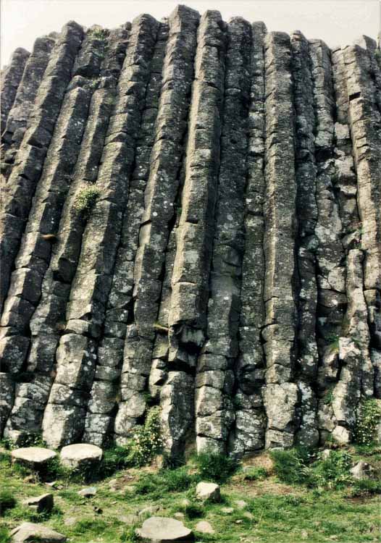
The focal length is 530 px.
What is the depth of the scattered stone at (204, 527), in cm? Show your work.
Opposite edges: (194, 529), (214, 531)
Real size ≈ 37.6 cm
Size in pixels = √((214 - 194)² + (531 - 529)²) = 20 px
Distance = focal length · real size / size in pixels = 530 · 37.6 / 20 = 996.4 cm
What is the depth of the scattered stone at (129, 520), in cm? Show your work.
Opposite edges: (119, 520), (138, 520)
Real size ≈ 37.0 cm
Size in pixels = 138 - 119 = 19 px
Distance = focal length · real size / size in pixels = 530 · 37.0 / 19 = 1032.1 cm
